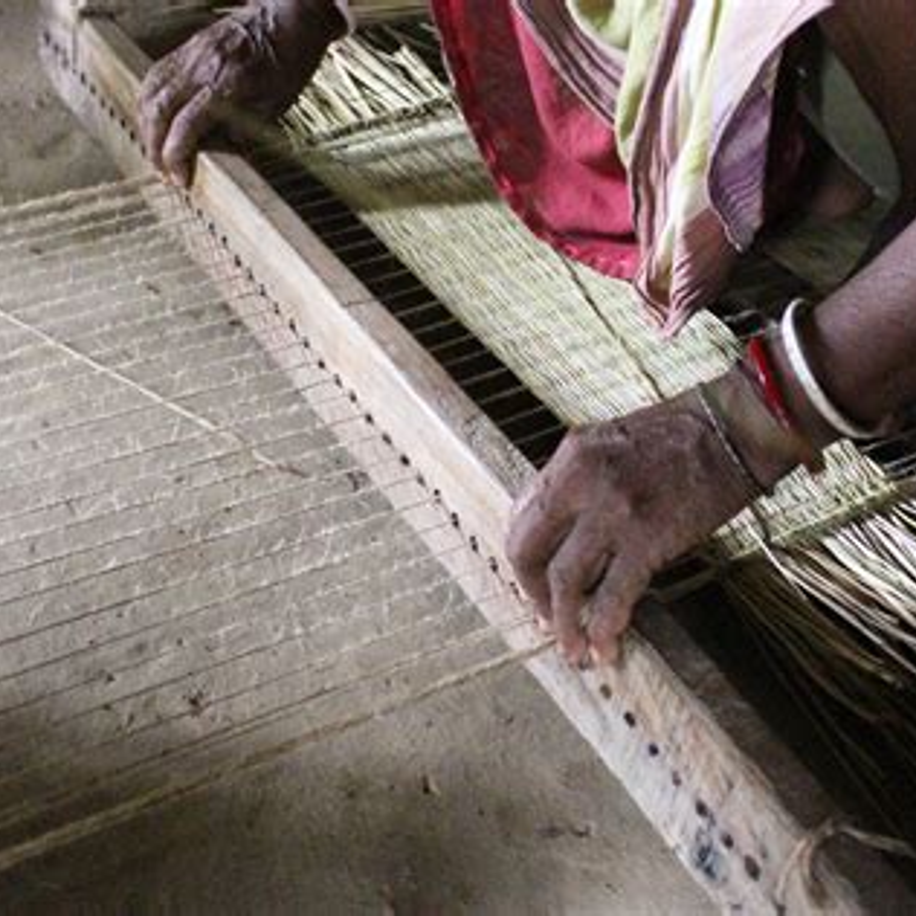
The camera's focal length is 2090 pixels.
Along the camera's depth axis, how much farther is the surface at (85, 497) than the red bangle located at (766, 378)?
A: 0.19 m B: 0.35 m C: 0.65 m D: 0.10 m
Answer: A
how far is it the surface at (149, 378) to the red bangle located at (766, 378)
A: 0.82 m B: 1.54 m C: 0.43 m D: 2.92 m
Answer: C
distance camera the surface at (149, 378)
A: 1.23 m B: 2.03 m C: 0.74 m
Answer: A
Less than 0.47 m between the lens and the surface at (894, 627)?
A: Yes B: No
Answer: B
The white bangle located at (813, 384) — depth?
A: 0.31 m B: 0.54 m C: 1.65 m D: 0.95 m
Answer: D
